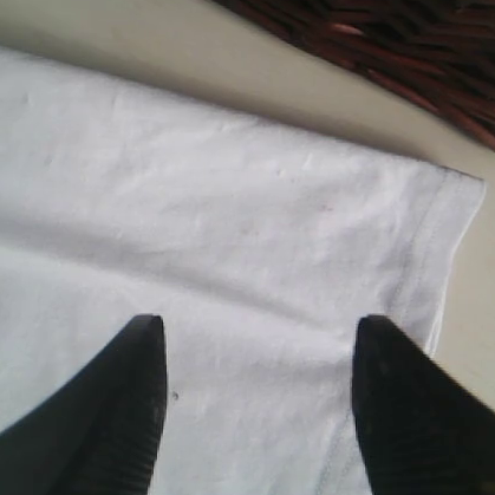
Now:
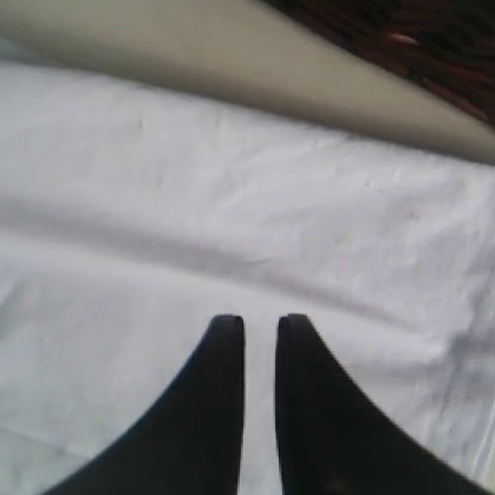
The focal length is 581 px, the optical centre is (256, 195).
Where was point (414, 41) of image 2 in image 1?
[358, 32]
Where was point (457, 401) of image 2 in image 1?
hidden
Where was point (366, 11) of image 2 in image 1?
out of view
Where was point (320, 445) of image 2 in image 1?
on the gripper
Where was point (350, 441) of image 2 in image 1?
on the gripper
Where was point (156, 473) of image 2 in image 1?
on the gripper
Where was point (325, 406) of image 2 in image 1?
on the gripper
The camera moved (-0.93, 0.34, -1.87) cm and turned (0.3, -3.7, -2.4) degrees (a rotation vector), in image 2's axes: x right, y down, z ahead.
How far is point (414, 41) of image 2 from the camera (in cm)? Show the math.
Match in image 1: (358, 32)
Lens distortion: small
With the camera's turn undone = (358, 32) rotated by (-0.3, 3.7, 2.4) degrees = (404, 38)
Parallax in x = 404 − 414 = -10 px
Pixels from centre = 404 − 256 = 148 px
Depth = (focal length × move right − pixels from centre × move ahead) / parallax = (581 × (-0.93) − 148 × (-1.87)) / (-10) = (-540.33 − (-276.76)) / (-10) = -263.57 / (-10) = 26.4 cm
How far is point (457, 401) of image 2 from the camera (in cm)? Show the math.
Match in image 1: hidden, so can't triangulate
Depth by eye ≈ 27.2 cm
